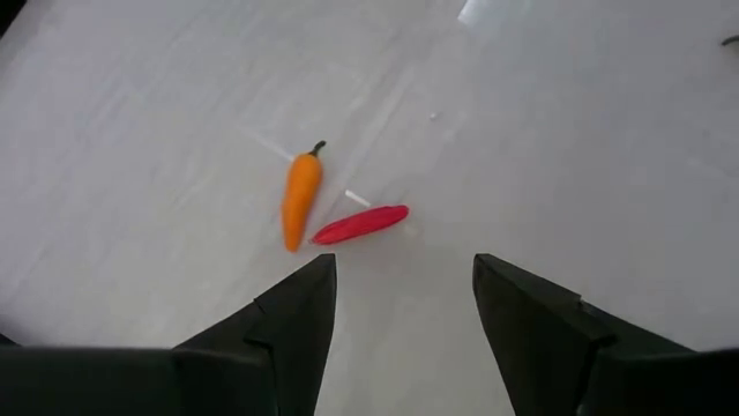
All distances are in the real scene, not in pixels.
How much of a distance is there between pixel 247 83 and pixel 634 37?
235 mm

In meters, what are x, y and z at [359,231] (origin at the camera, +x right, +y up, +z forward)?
(-0.007, -0.011, 0.212)

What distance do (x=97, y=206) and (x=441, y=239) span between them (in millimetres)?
200

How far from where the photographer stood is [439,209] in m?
0.218

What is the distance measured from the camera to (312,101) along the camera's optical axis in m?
0.220

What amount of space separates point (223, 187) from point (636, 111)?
9.83 inches

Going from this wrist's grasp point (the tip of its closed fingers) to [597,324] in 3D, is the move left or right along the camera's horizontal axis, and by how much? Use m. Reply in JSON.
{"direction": "right", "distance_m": 0.029}

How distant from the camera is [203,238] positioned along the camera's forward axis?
21.5cm

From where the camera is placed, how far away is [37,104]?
0.712 feet

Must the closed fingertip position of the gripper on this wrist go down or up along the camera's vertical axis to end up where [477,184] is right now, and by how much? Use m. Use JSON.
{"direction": "up", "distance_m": 0.036}

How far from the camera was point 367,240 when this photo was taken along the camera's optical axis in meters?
0.216

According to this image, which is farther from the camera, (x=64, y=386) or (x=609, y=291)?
(x=609, y=291)

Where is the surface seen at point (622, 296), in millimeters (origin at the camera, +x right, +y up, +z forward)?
(147, -49, 217)

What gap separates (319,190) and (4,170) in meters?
0.183

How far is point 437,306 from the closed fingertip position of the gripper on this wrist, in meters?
0.115

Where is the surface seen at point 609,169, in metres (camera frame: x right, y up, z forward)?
(0.141, 0.026, 0.221)

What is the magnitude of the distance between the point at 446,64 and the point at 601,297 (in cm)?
16.5

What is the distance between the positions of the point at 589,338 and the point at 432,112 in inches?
7.05

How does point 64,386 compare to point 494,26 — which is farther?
point 494,26

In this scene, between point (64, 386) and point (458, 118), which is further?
point (458, 118)

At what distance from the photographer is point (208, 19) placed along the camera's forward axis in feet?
0.728

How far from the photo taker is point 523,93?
0.729 feet

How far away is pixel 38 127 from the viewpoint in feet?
0.710

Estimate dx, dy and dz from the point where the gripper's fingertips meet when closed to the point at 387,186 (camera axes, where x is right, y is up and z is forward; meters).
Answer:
(-0.001, 0.034, 0.109)

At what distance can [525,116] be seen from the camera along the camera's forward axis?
0.221 metres
